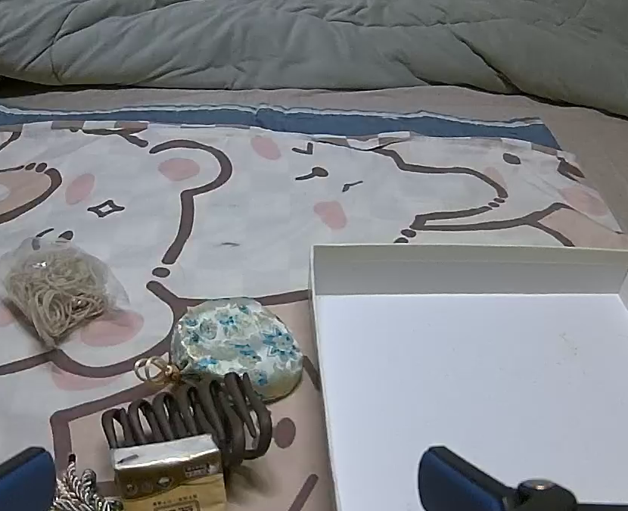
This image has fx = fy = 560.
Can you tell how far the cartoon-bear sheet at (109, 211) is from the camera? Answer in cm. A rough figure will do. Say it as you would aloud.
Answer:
Fifty-two centimetres
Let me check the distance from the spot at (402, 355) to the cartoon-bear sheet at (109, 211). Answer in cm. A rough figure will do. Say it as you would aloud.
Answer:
Thirty-one centimetres
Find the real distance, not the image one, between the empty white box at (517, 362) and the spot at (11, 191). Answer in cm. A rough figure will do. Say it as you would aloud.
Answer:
Fifty-two centimetres
